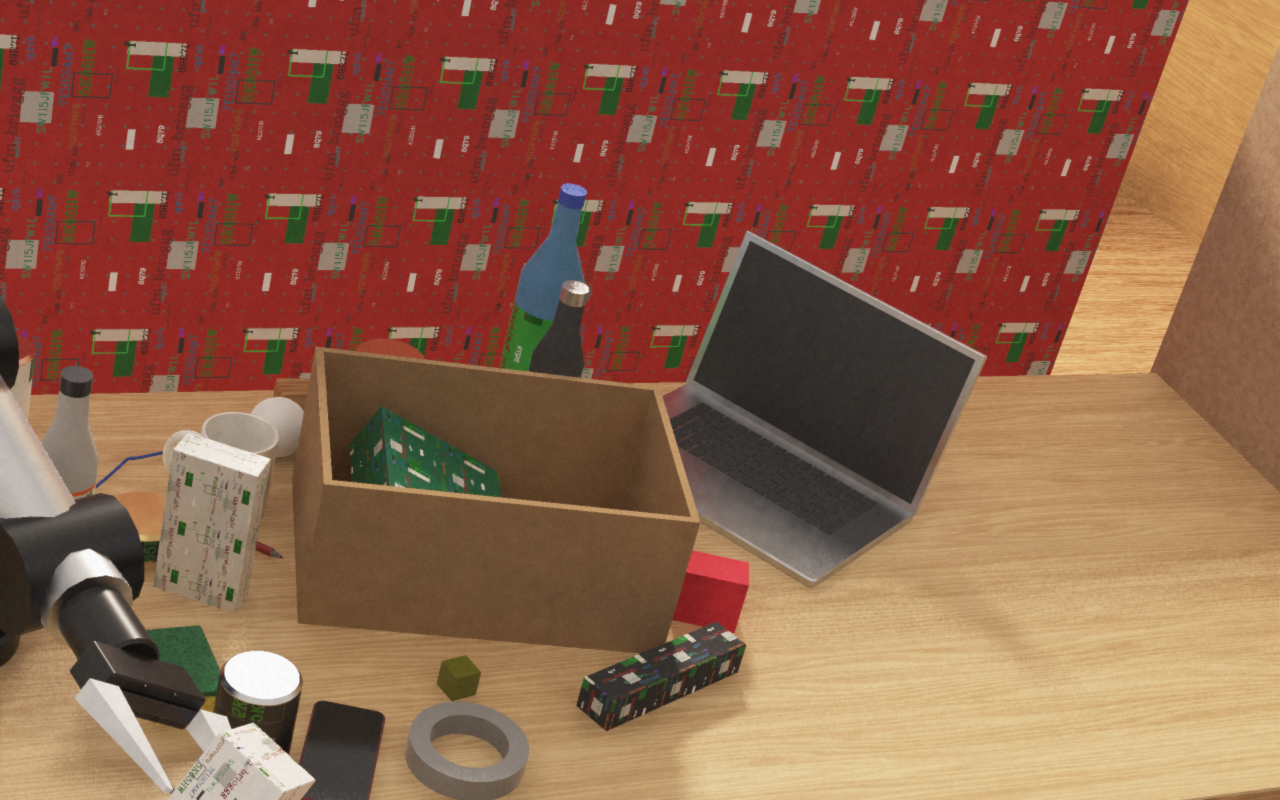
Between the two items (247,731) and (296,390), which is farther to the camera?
(296,390)

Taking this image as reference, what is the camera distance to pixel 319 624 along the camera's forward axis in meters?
2.260

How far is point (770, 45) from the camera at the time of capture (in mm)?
2906

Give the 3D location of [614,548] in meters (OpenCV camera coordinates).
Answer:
(-0.026, 0.149, 2.266)

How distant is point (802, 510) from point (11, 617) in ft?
3.279

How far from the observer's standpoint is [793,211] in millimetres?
3072

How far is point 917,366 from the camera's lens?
2664 millimetres

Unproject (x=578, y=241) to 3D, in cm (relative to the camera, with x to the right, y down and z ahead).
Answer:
(-8.1, -20.8, 295.9)

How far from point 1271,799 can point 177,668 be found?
118.7 cm

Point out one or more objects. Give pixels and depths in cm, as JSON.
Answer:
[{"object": "phone", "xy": [341, 751], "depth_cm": 209.3}]

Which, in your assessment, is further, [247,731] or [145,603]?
[145,603]

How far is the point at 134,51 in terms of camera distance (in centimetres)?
257.0

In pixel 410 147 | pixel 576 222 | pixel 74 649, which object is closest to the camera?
pixel 74 649

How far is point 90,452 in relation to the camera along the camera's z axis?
2.158 meters

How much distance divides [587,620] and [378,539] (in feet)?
0.791

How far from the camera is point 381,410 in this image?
239.9 cm

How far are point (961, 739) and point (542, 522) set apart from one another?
0.501 meters

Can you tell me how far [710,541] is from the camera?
2555mm
